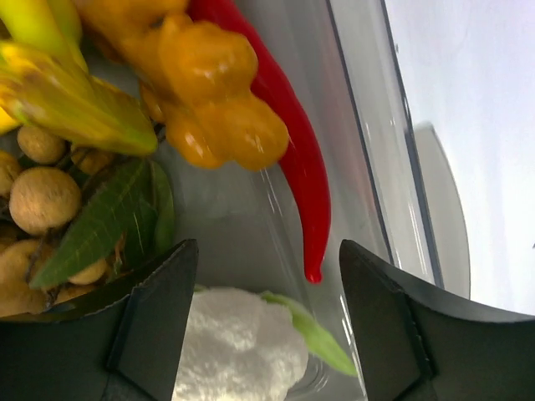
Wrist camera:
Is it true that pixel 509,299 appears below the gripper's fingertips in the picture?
Yes.
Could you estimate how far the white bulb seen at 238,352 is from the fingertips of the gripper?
Distance is 5.5 cm.
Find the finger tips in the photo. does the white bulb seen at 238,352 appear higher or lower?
In the photo, the white bulb seen at 238,352 appears lower than the finger tips.
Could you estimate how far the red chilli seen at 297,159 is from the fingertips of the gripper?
Distance is 4.9 cm.
